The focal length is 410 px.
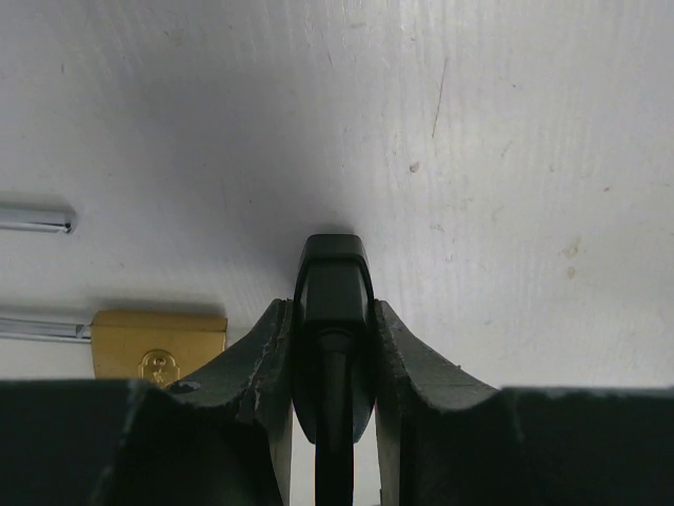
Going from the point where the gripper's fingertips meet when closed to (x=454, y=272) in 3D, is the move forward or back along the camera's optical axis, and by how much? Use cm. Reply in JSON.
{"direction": "forward", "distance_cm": 2.2}

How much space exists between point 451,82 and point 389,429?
0.101 m

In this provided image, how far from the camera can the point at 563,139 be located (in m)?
0.141

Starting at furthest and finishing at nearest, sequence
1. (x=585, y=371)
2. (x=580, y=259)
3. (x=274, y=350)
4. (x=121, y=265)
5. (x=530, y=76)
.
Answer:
(x=585, y=371) > (x=580, y=259) > (x=121, y=265) > (x=530, y=76) > (x=274, y=350)

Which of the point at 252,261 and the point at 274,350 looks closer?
the point at 274,350

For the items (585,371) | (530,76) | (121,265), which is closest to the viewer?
(530,76)

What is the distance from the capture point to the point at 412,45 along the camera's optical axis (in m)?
0.119

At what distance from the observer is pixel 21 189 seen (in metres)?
0.132

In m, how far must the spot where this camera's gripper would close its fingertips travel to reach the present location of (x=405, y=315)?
0.046

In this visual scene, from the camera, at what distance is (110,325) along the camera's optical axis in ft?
0.511

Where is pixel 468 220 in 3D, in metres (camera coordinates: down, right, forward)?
(-0.014, 0.050, 0.157)

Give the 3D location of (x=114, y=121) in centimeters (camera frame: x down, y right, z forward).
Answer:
(-4.1, -6.7, 12.3)

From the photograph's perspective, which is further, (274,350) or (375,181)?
(375,181)

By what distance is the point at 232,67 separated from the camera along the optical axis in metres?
0.118

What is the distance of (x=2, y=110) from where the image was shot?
11.8cm

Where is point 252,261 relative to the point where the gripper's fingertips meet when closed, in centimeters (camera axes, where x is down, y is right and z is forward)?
(-1.6, -3.3, 0.9)

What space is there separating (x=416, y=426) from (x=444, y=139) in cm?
10.6

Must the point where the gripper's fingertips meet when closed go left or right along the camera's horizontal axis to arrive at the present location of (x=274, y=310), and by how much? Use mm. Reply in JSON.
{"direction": "left", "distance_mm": 19}

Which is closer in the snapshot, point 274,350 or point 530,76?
point 274,350

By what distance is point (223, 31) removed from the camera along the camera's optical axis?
112 mm

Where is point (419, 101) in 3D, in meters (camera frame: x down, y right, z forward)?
(-0.049, 0.026, 0.129)

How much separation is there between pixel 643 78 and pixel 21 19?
0.598 ft

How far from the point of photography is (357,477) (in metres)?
0.266

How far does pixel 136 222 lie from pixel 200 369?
81mm

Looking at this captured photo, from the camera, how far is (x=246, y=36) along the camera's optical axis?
4.46 inches

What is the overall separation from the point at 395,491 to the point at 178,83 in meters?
0.118

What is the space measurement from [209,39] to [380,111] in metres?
0.054
